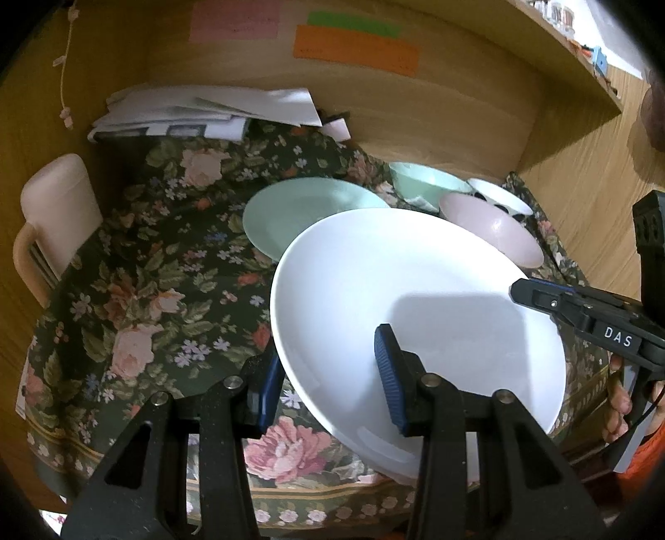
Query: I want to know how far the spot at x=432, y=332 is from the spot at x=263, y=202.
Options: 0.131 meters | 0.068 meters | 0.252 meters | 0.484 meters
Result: 0.252 meters
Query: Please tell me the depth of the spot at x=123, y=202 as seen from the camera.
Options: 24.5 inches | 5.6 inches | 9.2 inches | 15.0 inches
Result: 9.2 inches
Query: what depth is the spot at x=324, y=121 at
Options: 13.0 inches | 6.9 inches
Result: 13.0 inches
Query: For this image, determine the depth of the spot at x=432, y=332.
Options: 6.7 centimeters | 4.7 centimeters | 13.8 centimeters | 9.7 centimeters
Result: 13.8 centimeters
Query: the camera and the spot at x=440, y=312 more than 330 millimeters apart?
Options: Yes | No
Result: No
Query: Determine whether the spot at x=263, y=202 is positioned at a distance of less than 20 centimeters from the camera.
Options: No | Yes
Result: No
